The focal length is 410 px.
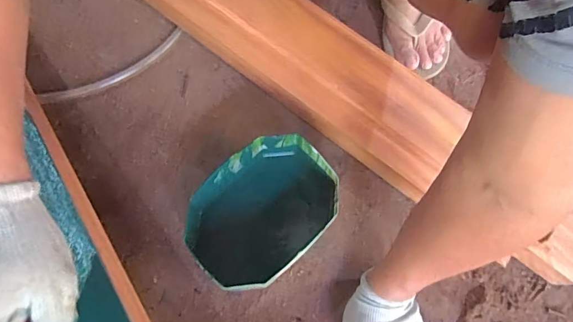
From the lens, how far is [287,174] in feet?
1.798

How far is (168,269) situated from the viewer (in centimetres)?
53.2

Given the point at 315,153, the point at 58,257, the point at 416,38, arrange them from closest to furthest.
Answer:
1. the point at 58,257
2. the point at 315,153
3. the point at 416,38

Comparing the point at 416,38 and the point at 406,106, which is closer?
the point at 406,106

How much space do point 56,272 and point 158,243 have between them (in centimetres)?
26.8

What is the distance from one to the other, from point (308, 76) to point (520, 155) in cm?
34.0

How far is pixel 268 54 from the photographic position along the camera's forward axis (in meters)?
0.559

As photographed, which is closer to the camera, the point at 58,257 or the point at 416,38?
the point at 58,257

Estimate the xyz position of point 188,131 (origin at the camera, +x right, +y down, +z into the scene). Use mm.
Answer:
(-144, -43, 595)

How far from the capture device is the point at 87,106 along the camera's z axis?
23.84 inches

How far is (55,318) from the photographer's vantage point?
27.7cm

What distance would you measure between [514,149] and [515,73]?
0.174 ft

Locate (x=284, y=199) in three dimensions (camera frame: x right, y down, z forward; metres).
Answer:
(-0.003, 0.051, 0.542)

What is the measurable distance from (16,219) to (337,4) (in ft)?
1.846

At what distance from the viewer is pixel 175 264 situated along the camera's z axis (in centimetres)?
53.4

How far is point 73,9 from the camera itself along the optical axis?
0.665 meters

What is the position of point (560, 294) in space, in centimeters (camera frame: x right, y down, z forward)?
(37.4, 18.3, 55.1)

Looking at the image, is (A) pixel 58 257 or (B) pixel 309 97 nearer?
(A) pixel 58 257

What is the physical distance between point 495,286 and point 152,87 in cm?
57.2

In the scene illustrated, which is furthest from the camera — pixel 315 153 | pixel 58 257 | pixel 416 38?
pixel 416 38

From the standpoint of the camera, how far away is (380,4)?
66.1 cm

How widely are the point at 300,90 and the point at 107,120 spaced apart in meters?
0.290

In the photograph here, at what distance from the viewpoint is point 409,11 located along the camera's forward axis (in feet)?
1.992
